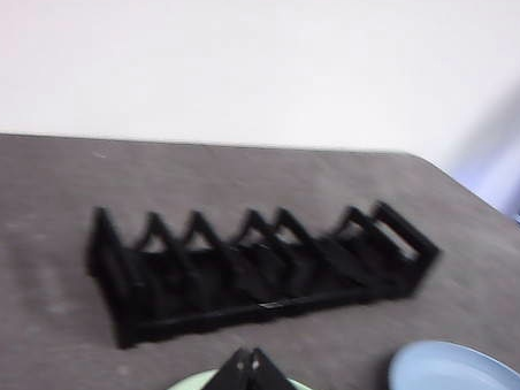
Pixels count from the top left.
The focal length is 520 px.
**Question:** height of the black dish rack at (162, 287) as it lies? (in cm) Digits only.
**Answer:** 7.5

